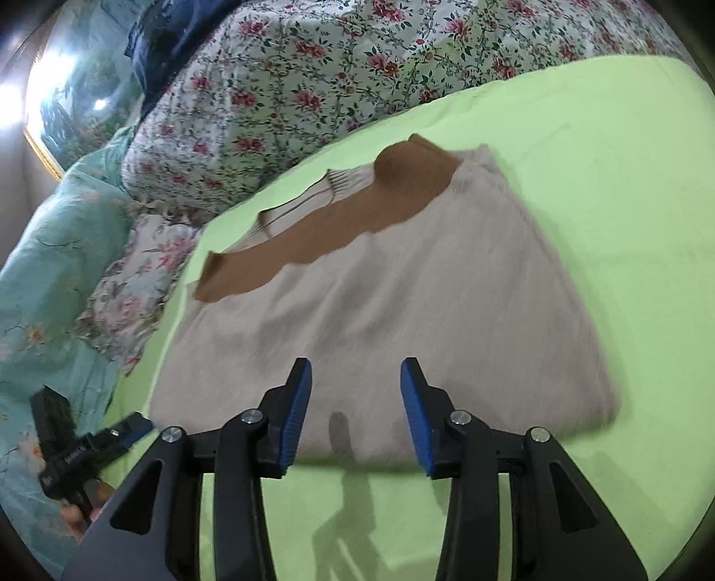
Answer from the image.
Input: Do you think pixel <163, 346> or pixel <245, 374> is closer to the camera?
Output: Pixel <245, 374>.
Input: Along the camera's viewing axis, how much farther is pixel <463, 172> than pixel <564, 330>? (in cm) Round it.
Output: Approximately 9 centimeters.
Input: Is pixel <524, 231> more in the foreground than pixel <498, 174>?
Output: Yes.
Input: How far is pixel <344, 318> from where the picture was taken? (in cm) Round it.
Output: Approximately 19 centimeters.
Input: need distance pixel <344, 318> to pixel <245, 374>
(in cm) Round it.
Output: Approximately 11 centimeters.
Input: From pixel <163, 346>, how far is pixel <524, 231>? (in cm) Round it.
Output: Approximately 58 centimeters.
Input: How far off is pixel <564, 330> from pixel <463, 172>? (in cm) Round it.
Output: Approximately 15 centimeters.
